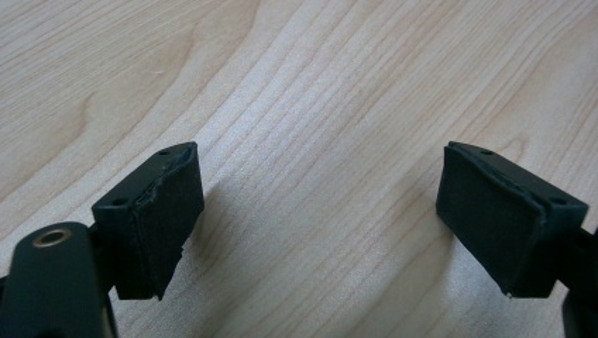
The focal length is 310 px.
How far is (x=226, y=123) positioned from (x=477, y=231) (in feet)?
0.290

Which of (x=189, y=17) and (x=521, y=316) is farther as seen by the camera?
(x=189, y=17)

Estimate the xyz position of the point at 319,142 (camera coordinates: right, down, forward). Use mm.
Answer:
(8, -9, 113)

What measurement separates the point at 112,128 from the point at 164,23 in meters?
0.056

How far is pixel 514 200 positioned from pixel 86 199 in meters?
0.125

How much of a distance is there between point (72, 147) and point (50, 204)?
0.022 m

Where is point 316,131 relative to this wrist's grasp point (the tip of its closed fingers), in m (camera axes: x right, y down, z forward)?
(-0.004, -0.020, 0.002)

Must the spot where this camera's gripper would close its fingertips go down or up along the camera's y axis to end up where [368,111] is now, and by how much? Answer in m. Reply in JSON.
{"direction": "up", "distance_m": 0.029}

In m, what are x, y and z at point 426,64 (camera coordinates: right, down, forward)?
(0.054, -0.044, 0.128)

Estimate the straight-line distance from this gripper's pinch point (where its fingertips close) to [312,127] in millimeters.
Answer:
23

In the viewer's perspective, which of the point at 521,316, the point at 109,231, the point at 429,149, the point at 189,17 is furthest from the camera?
the point at 189,17

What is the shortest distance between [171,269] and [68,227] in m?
0.024

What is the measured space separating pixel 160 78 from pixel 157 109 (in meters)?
0.015

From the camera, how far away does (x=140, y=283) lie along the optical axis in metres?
0.066

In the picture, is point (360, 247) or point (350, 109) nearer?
point (360, 247)

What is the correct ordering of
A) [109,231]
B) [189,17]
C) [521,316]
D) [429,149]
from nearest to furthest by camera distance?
[109,231] < [521,316] < [429,149] < [189,17]

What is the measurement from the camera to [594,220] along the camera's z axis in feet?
0.331

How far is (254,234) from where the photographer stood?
0.327 feet

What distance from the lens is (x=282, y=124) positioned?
115 mm

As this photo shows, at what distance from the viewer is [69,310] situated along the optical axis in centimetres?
4.7

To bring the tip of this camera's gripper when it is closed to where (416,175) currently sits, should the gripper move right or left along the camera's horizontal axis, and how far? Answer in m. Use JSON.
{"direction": "right", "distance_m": 0.031}

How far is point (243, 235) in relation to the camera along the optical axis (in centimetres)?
10.0

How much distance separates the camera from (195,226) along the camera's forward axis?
0.101 meters

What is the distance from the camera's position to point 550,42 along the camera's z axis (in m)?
0.133

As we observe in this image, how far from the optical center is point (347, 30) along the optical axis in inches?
5.32

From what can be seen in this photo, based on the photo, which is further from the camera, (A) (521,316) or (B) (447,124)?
(B) (447,124)

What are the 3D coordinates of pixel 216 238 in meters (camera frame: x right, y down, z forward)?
(-0.026, 0.023, 0.099)
